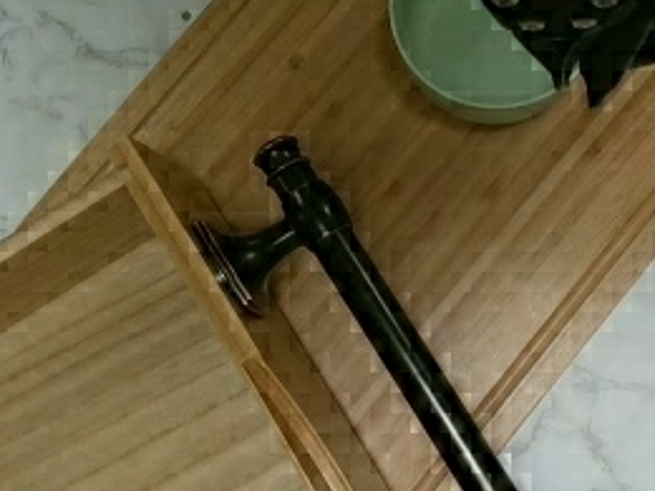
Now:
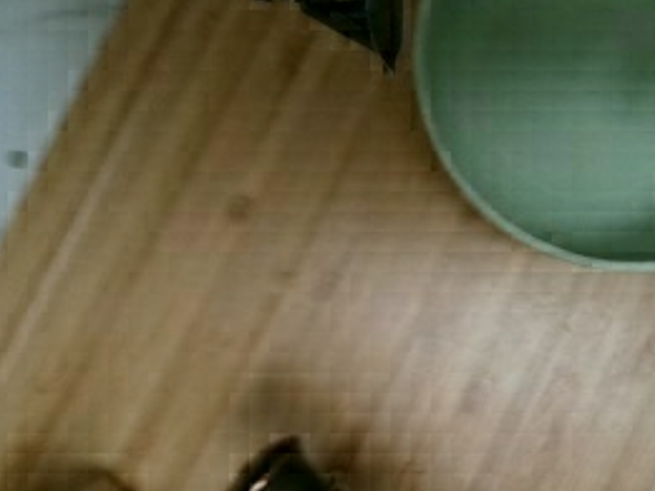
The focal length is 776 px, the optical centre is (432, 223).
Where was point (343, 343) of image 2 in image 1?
[332, 144]
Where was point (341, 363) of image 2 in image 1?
[328, 154]
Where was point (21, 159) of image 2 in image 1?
[187, 17]
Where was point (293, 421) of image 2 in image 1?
hidden
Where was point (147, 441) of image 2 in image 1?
[218, 169]
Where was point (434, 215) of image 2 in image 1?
[397, 89]
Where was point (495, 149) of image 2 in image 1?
[437, 61]
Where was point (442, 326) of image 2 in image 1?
[386, 147]
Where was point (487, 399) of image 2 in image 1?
[401, 190]
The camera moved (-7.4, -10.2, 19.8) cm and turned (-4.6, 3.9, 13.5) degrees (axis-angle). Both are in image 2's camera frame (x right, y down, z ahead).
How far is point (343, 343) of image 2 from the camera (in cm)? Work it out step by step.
In image 1: (332, 144)
Lens distortion: small
Corrected for the turn = (332, 144) rotated by (4.6, -3.9, -13.5) degrees = (253, 112)
Shift in y = 112 - 343 = -231 px
Pixels from centre = 112 - 223 = -111 px
Depth = (focal length * move down - pixels from centre * move ahead) / shift = (776 * (-10.2) - (-111) * 19.8) / (-231) = (-7915.2 - (-2197.8)) / (-231) = -5717.4 / (-231) = 24.8 cm
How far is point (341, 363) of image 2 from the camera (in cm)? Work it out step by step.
In image 1: (328, 154)
Lens distortion: small
Corrected for the turn = (328, 154) rotated by (4.6, -3.9, -13.5) degrees = (252, 123)
Shift in y = 123 - 363 = -240 px
Pixels from centre = 123 - 223 = -100 px
Depth = (focal length * move down - pixels from centre * move ahead) / shift = (776 * (-10.2) - (-100) * 19.8) / (-240) = (-7915.2 - (-1980)) / (-240) = -5935.2 / (-240) = 24.7 cm
